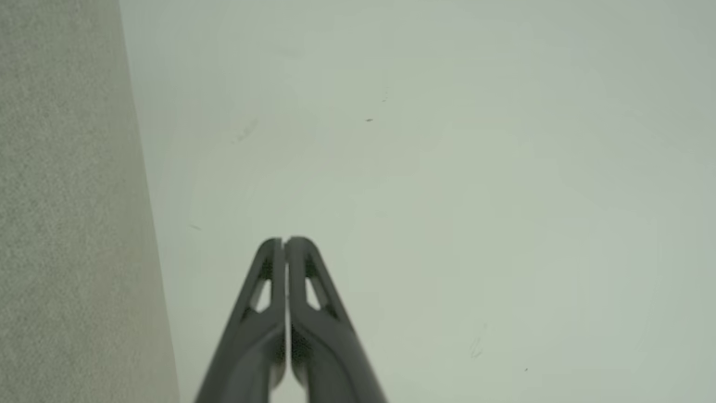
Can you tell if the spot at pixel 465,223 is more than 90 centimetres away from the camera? no
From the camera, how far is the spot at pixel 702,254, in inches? approx. 27.9 inches
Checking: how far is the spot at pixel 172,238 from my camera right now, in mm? approx. 675 millimetres
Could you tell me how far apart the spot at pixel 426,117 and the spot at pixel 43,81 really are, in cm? approx. 47.6 centimetres
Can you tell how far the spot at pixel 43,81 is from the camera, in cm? approx. 19.2 centimetres
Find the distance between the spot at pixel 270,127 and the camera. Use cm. approx. 59.1 centimetres
